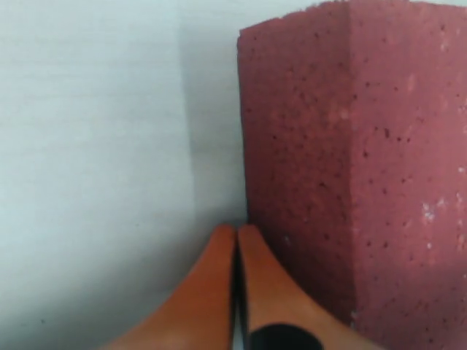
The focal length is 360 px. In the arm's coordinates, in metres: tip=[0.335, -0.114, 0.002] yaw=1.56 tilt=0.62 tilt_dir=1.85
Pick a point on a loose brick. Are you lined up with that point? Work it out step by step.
Loose brick: at (351, 182)
Going straight down, the gripper lands at: (237, 254)
Error right in the picture ≈ 0.004 m
Error up in the picture ≈ 0.033 m
Picture right, in the arm's axes = (cos(yaw), sin(yaw)) = (cos(1.56), sin(1.56)) = (0.011, 1.000)
Picture up, in the arm's axes = (-sin(yaw), cos(yaw)) = (-1.000, 0.011)
Move = error right × picture right + error up × picture up = 0.004 × (0.011, 1.000) + 0.033 × (-1.000, 0.011) = (-0.033, 0.004) m
New position = tip + move = (0.335, -0.114) + (-0.033, 0.004) = (0.302, -0.110) m
Length of the move = √((-0.033)² + 0.004²) = 0.033 m
Lined up (within 0.02 m)? 0.033 ≥ 0.02, so no
